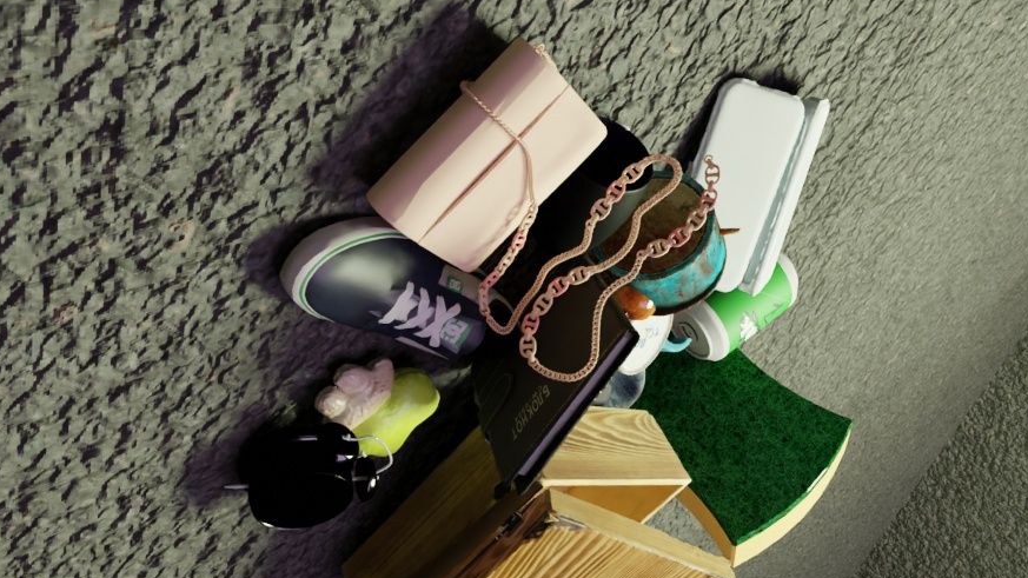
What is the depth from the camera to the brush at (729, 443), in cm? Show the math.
Edge pixels: (646, 371), (827, 486)
True size parallel to the image plane ≈ 24.1 cm
Size in the image = sqrt((827 - 646)^2 + (486 - 371)^2) = 214 px
Focal length ≈ 1080 px
Distance from the camera = focal length * true size / size in the image = 1080 * 24.1 / 214 = 121.6 cm
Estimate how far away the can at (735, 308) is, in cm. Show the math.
Edge pixels: (673, 335), (794, 267)
True size parallel to the image plane ≈ 15.7 cm
Size in the image = sqrt((794 - 673)^2 + (335 - 267)^2) = 139 px
Distance from the camera = focal length * true size / size in the image = 1080 * 15.7 / 139 = 122.0 cm
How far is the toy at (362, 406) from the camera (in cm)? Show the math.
Edge pixels: (432, 380), (360, 453)
True size parallel to the image plane ≈ 8.5 cm
Size in the image = sqrt((432 - 360)^2 + (453 - 380)^2) = 103 px
Distance from the camera = focal length * true size / size in the image = 1080 * 8.5 / 103 = 89.1 cm
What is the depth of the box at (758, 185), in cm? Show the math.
Edge pixels: (784, 92), (715, 289)
True size parallel to the image plane ≈ 20.6 cm
Size in the image = sqrt((784 - 715)^2 + (289 - 92)^2) = 209 px
Distance from the camera = focal length * true size / size in the image = 1080 * 20.6 / 209 = 106.4 cm
